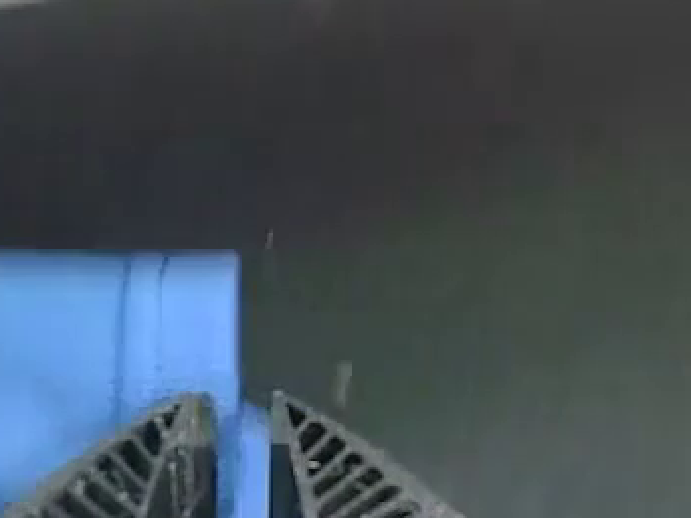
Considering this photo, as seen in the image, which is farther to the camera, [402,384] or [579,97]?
[579,97]

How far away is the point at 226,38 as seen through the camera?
234 mm

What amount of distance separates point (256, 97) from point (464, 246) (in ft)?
0.208

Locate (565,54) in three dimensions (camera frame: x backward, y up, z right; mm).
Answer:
(-255, 56, 59)

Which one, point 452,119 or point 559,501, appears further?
point 452,119

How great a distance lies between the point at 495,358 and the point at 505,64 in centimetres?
9.1

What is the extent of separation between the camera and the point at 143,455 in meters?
0.111

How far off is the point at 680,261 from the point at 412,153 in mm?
66

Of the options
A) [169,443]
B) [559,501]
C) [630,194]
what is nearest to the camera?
[169,443]

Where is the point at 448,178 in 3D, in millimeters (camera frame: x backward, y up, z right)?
(-219, 19, 24)

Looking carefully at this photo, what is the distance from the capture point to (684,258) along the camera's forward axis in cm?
21.7

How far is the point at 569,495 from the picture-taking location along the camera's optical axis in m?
0.179

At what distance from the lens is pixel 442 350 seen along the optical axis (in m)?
0.192

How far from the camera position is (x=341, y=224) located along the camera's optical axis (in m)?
0.206

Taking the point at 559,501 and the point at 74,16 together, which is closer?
the point at 559,501

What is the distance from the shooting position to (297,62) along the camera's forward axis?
233 millimetres

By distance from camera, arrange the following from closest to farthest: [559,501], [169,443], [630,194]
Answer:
[169,443], [559,501], [630,194]

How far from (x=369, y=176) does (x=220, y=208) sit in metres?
0.037

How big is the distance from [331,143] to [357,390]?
66mm

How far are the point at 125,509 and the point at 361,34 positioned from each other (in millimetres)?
172

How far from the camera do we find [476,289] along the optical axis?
20.2 centimetres

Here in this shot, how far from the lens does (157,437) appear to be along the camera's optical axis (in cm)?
11.9

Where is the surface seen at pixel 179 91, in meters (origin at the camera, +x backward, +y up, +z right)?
(-0.221, 0.042, -0.041)
